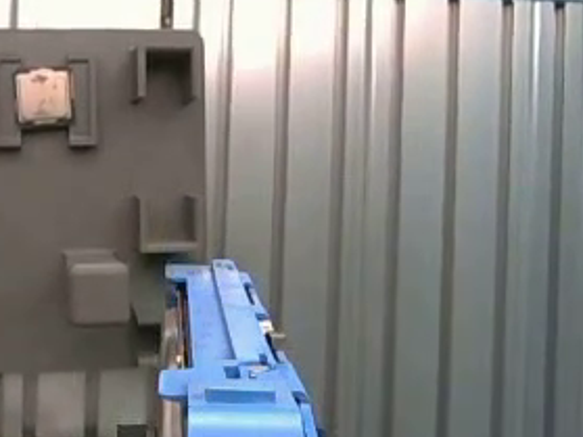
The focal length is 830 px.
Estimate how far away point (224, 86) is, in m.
0.55
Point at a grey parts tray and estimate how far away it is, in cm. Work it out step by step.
Pixel: (38, 151)
Endpoints: (39, 32), (45, 371)
Span in pixels = √((45 − 39)² + (371 − 32)²) = 339 px
Actual span ≈ 21.6 cm
Distance from the camera = focal length × actual span ÷ span in pixels = 830 × 21.6 ÷ 339 = 52.9 cm
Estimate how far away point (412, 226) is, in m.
0.56
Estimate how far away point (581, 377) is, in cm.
57.6
